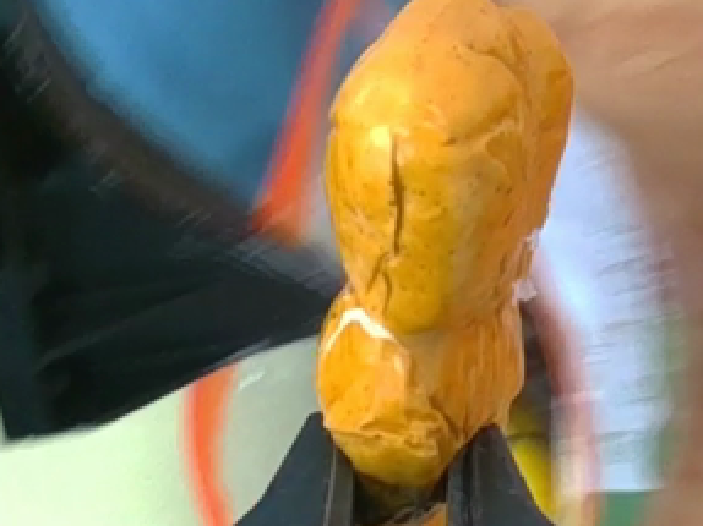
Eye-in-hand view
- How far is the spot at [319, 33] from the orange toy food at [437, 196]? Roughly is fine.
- 33cm
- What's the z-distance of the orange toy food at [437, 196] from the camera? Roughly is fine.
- 10cm
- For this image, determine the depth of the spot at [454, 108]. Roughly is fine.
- 10cm
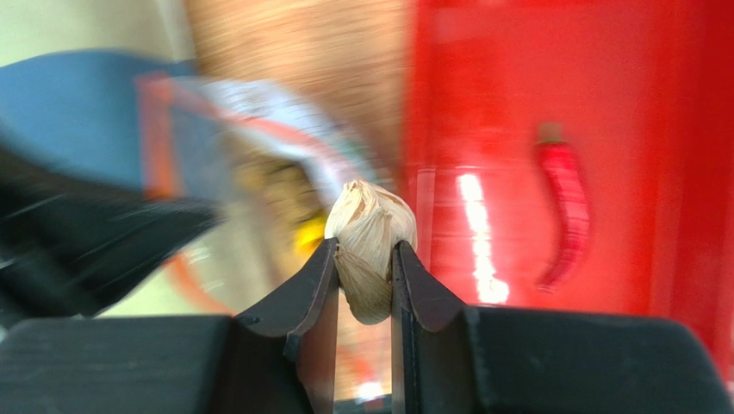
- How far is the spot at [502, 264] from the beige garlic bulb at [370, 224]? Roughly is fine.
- 32cm
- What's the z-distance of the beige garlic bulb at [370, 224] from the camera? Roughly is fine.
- 14cm
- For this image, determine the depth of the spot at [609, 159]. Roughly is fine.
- 38cm
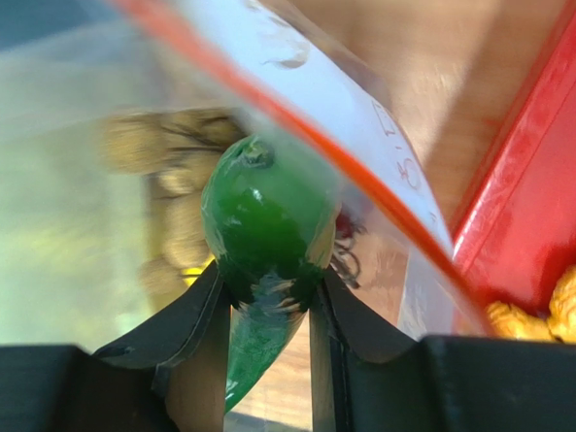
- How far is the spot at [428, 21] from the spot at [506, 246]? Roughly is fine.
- 14cm
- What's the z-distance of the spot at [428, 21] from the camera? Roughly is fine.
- 24cm
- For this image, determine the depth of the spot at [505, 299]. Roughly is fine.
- 28cm
